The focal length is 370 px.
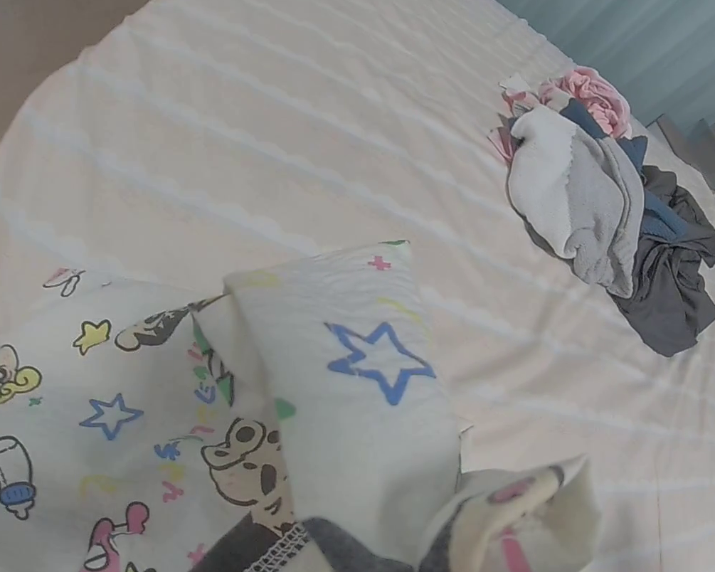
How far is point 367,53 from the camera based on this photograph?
1.498 ft

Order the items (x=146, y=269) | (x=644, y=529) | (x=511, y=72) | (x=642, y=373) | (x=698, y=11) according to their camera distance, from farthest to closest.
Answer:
1. (x=698, y=11)
2. (x=511, y=72)
3. (x=642, y=373)
4. (x=644, y=529)
5. (x=146, y=269)

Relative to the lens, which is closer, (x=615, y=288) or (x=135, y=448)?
(x=135, y=448)

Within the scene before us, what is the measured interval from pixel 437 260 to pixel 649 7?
4.940 feet

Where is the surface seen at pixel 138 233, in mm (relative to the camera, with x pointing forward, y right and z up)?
(252, -158, 38)

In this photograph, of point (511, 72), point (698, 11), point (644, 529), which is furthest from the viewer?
point (698, 11)

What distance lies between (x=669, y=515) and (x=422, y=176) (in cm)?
53.8

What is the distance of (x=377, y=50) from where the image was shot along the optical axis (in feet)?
1.538

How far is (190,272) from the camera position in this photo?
0.835 feet

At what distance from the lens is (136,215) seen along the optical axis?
257 millimetres

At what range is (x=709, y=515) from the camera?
0.347 metres

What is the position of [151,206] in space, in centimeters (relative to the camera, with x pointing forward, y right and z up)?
(26.4, -15.5, 5.9)

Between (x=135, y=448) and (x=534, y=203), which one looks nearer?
(x=135, y=448)

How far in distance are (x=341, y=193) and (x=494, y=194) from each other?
0.204 m

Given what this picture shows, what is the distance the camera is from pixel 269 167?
318mm

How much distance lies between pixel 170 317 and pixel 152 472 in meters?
0.067

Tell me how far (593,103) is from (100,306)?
0.678m

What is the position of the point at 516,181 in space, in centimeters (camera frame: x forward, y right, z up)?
(43.2, 19.8, 13.7)

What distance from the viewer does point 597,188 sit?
0.396 metres

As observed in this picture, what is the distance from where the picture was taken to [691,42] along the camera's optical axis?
0.929 meters

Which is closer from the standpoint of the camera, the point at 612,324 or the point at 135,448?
the point at 135,448

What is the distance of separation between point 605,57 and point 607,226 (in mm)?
1306

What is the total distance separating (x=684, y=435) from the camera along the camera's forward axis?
39.2cm
